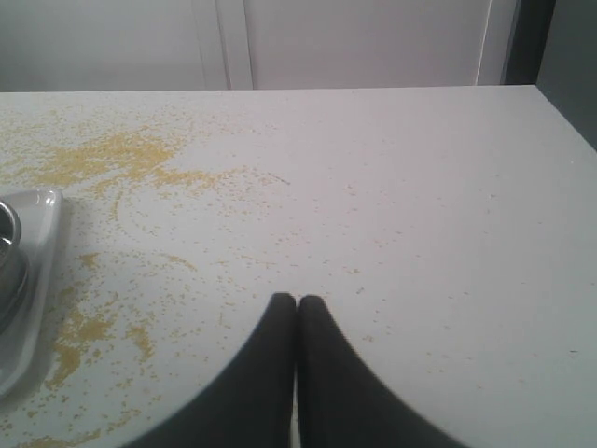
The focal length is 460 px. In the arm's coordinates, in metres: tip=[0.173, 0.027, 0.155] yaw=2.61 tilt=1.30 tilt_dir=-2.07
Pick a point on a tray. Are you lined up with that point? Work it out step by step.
Tray: pixel (37, 243)
Going straight down, the gripper lands: below the image
Error right in the image ≈ -0.253 m
Error up in the image ≈ 0.247 m
Image right, in the arm's axes = (cos(yaw), sin(yaw)) = (cos(2.61), sin(2.61)) = (-0.862, 0.507)
Image up, in the arm's axes = (-sin(yaw), cos(yaw)) = (-0.507, -0.862)
Move = error right × image right + error up × image up = -0.253 × (-0.862, 0.507) + 0.247 × (-0.507, -0.862) = (0.093, -0.341) m
Goal = tip + move = (0.173, 0.027) + (0.093, -0.341) = (0.266, -0.314) m
Length of the move = √(0.093² + (-0.341)²) = 0.353 m
Lined up (within 0.02 m)? 0.353 ≥ 0.02, so no
